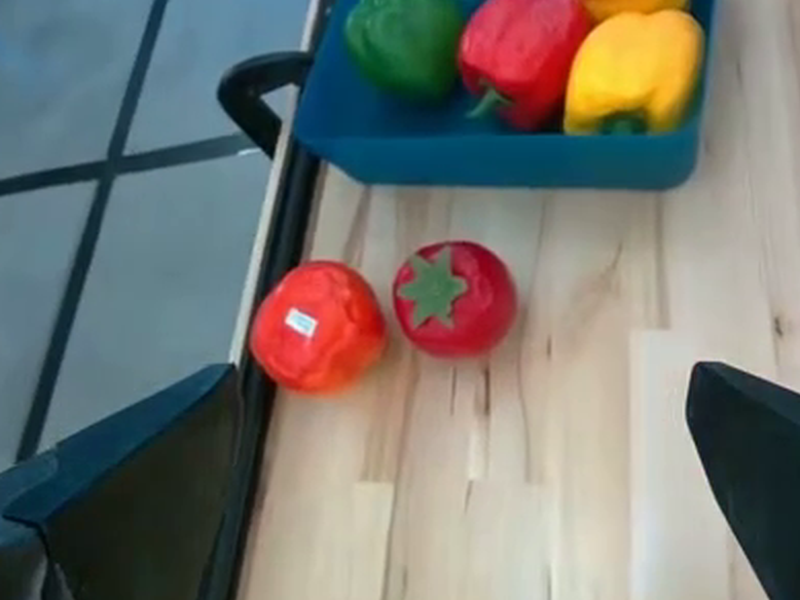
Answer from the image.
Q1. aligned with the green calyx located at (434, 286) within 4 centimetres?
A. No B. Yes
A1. A

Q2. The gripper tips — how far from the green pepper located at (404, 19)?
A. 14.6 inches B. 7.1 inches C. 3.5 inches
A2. A

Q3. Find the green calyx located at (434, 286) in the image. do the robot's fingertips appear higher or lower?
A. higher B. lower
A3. B

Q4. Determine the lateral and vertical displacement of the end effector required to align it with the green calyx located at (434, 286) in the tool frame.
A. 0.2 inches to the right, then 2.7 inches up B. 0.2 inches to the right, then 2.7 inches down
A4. B

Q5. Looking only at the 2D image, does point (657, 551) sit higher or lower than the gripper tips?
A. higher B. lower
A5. B

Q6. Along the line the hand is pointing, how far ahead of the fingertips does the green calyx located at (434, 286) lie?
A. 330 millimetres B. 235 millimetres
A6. B

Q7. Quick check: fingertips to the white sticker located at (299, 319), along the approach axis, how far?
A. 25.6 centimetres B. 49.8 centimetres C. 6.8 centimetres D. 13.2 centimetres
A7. A

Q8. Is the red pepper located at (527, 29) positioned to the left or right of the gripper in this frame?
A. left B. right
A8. B

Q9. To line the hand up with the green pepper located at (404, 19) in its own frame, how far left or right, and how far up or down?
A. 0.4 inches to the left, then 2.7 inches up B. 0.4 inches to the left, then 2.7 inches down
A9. A

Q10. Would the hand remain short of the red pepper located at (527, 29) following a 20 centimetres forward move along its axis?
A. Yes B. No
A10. A

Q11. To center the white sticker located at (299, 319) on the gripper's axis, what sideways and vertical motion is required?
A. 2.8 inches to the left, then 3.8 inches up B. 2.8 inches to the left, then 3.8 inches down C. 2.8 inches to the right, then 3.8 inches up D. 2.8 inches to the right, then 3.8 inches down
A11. B

